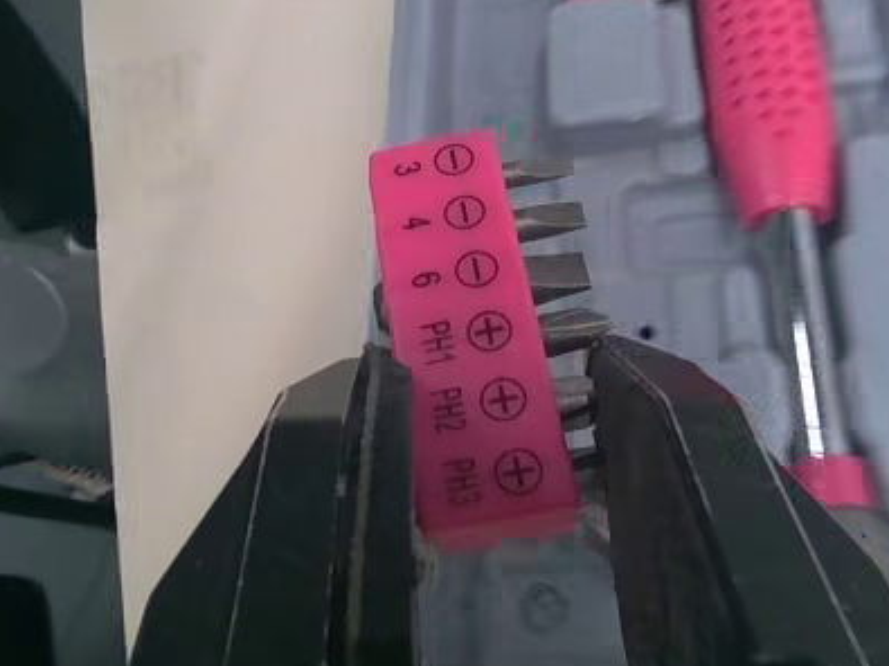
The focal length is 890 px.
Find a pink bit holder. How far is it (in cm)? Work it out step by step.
Pixel: (476, 345)
Edges: (429, 141), (505, 539)
Span in the image = √((505 - 429)² + (539 - 141)²) = 405 px
Physical span ≈ 4.7 cm
Depth = focal length × physical span / span in the image = 890 × 4.7 / 405 = 10.3 cm
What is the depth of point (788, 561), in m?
0.06
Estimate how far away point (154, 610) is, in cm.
6.0
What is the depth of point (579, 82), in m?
0.17
